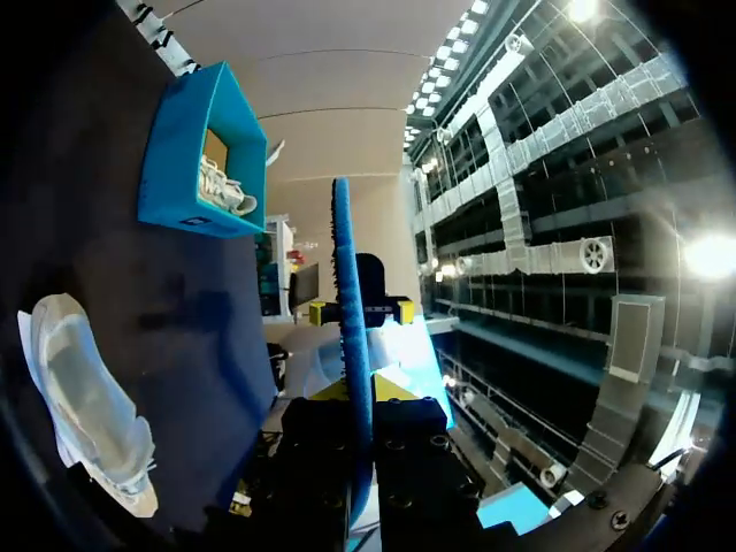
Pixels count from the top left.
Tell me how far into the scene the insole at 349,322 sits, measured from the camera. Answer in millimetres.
79 millimetres.
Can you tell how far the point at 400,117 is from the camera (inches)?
80.0 inches.
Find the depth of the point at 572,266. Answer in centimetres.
321.8 centimetres.
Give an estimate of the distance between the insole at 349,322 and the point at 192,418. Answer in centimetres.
51.2 centimetres.
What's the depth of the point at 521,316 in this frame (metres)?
5.032 metres.
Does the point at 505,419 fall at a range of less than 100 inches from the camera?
No.
